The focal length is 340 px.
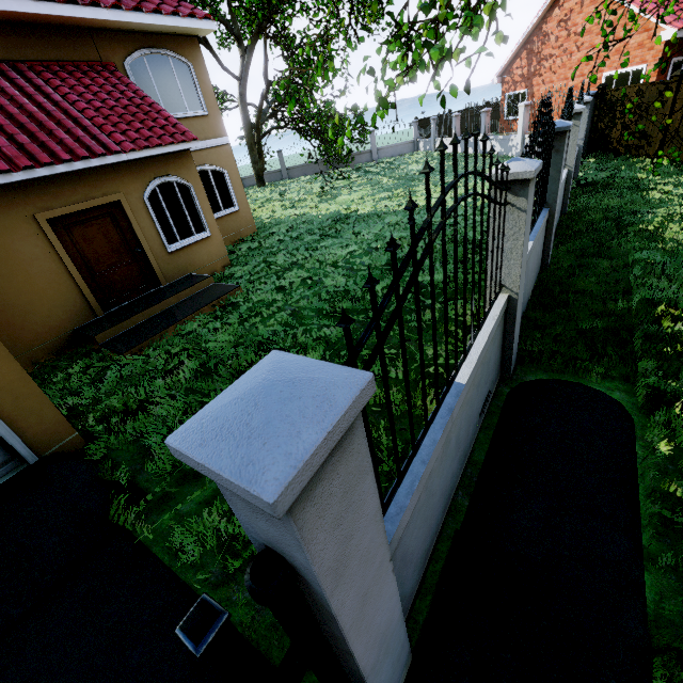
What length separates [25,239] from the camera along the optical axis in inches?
254

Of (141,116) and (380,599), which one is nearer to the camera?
(380,599)

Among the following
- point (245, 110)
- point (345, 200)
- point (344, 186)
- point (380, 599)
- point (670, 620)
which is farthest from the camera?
point (245, 110)

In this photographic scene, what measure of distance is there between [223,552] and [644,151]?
17.0 meters

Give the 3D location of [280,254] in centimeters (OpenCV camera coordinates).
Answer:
(-183, -260, 1021)

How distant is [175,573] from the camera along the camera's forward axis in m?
3.00

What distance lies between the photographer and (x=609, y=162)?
12.7 metres

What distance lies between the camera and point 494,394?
14.2 ft

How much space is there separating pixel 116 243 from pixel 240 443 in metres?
8.86

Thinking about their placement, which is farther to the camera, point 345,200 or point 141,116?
point 345,200

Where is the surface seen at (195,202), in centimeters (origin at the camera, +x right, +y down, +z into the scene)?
(-389, -372, 912)

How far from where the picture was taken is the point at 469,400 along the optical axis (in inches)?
124

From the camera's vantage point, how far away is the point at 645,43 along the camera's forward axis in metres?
13.3

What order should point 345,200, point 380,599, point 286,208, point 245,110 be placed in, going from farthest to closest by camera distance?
point 245,110
point 286,208
point 345,200
point 380,599

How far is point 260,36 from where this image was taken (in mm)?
15508

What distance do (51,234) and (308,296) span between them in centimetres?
519

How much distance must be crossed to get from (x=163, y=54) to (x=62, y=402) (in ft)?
33.5

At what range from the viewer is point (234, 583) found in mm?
2877

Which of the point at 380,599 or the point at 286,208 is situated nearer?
the point at 380,599

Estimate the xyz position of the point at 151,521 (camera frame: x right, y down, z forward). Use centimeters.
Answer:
(-194, 184, 349)

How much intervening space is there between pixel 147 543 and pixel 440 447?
295 cm

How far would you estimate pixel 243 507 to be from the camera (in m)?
1.08

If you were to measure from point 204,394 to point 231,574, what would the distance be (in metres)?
2.78
